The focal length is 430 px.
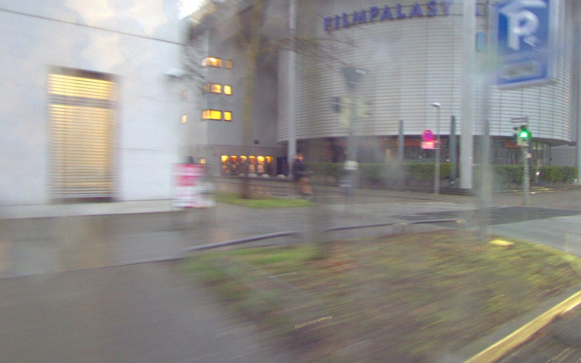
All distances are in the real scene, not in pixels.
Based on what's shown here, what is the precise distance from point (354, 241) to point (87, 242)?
4.22 m

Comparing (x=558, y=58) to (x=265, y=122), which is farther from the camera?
(x=265, y=122)

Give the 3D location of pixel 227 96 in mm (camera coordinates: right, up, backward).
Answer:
(-7361, 9462, -50103)

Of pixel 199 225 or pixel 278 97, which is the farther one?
pixel 278 97

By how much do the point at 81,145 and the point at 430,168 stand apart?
1947 cm

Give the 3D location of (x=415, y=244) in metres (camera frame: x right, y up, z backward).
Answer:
(2.05, -0.99, -7.11)

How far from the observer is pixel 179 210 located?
11.2 metres

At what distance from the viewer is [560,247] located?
7.81m

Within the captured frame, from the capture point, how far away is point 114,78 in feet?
34.4

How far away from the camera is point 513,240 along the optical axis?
26.9 feet

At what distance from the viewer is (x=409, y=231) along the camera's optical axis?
27.0 ft

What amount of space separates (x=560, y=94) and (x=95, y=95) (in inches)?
1392

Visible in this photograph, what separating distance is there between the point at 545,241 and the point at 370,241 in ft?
13.7

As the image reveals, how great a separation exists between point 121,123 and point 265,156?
4320 centimetres

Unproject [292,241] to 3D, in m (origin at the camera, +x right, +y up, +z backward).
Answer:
(0.04, -0.95, -7.11)

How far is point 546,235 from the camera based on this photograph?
9549 mm

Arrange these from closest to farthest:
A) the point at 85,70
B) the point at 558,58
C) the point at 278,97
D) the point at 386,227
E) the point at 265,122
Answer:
1. the point at 558,58
2. the point at 386,227
3. the point at 85,70
4. the point at 278,97
5. the point at 265,122

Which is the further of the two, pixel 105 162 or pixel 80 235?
pixel 105 162

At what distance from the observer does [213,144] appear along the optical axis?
49.2 meters

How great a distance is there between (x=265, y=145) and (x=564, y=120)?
31.3 m

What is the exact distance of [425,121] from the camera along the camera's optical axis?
105 ft

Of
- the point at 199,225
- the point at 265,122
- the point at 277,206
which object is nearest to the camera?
the point at 199,225

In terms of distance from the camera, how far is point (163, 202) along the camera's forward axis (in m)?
11.0
